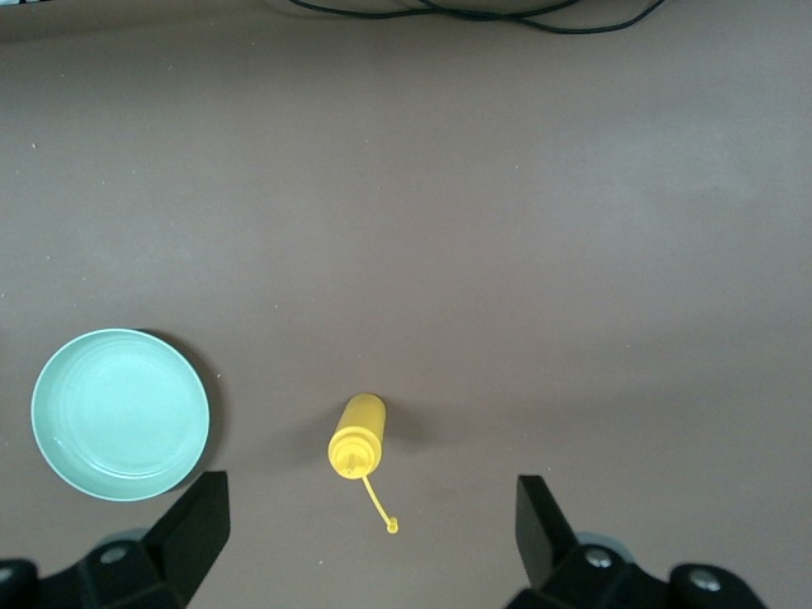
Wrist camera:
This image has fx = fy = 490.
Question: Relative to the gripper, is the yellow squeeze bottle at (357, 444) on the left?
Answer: yep

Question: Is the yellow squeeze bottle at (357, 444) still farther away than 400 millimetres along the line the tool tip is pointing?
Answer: nope

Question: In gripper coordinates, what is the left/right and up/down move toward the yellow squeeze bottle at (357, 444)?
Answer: 33 millimetres left, 93 millimetres down

